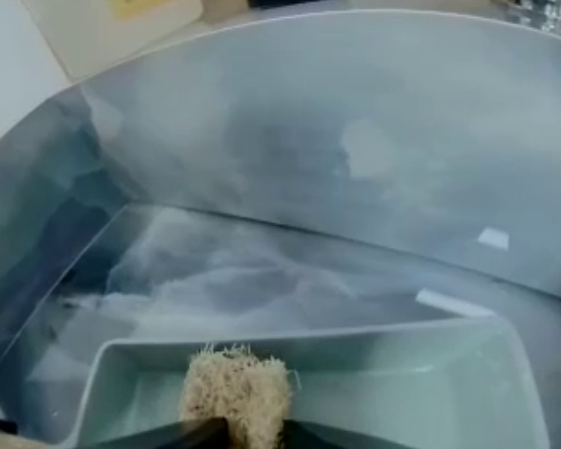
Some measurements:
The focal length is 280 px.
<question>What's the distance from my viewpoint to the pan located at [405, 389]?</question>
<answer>approx. 112mm</answer>
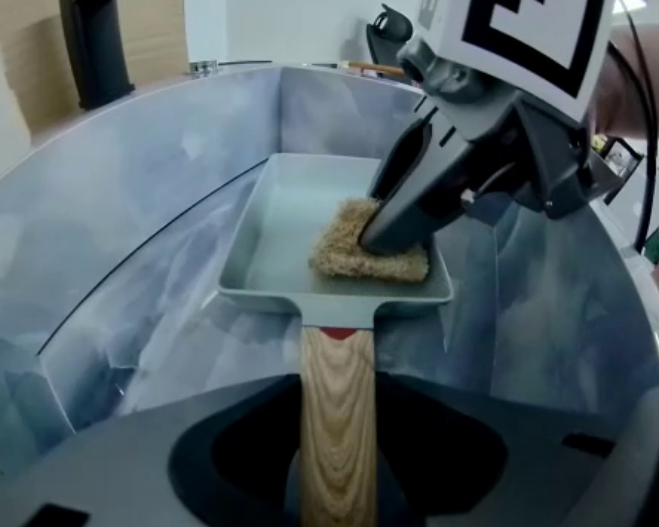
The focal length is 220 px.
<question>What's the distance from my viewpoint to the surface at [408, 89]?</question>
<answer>approx. 206mm</answer>
